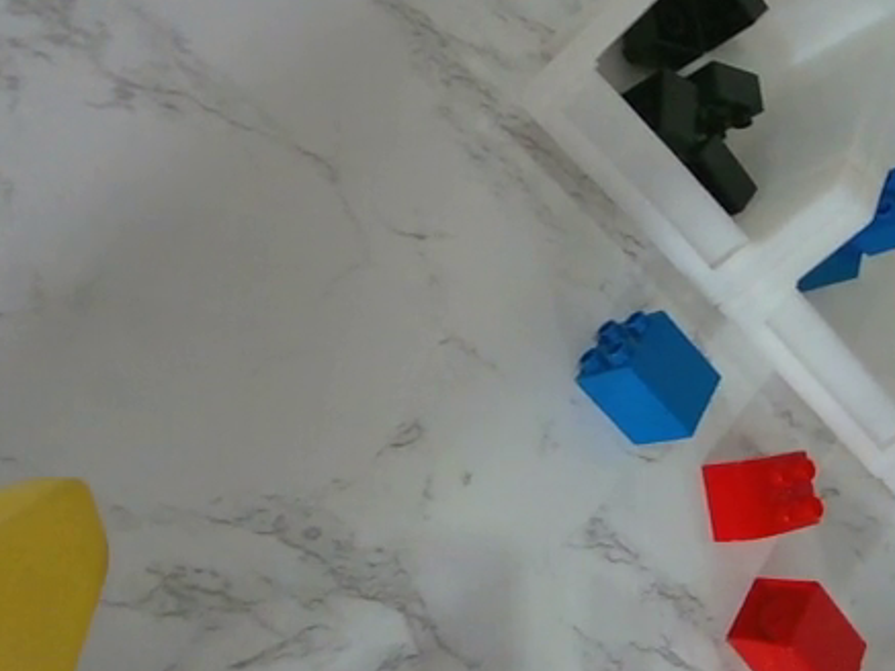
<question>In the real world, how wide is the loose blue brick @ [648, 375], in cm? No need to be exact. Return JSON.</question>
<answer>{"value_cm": 5}</answer>
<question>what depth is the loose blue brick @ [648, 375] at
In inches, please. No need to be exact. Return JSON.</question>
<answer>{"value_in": 12}</answer>
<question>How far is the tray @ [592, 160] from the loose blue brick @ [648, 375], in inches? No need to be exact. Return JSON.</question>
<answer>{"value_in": 3}</answer>
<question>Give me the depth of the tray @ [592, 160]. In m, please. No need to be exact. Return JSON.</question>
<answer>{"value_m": 0.31}</answer>
